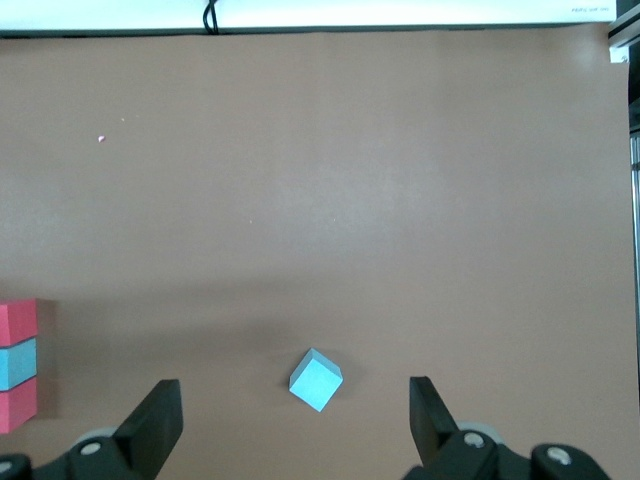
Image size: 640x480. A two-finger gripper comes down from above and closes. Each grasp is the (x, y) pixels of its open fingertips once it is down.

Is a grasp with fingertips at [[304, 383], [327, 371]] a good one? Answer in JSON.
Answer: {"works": false, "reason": "too_narrow"}

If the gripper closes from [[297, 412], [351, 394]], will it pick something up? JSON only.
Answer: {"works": false, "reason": "slips"}

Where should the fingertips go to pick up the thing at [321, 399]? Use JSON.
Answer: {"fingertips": [[288, 387], [342, 367]]}

